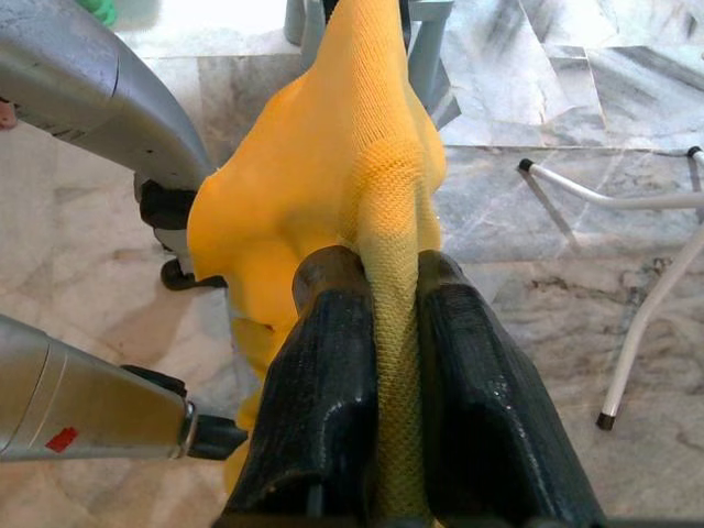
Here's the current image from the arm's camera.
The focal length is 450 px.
**Question:** Quick one: the point at (362, 146) nearer the lens than the point at (224, 29)? Reply YES or NO.
**Answer:** YES

**Question:** Between the point at (421, 504) and the point at (520, 336), how much farther out is the latter? In inches, please. Use a full sentence.
**Answer:** Compared with the point at (421, 504), the point at (520, 336) is farther from the lens by 33.2 inches.

**Question:** Tell me which of the point at (596, 86) and the point at (563, 227) sits nearer to the lens. Use a full sentence.
**Answer:** Between the point at (596, 86) and the point at (563, 227), the lens is nearest to the point at (563, 227).

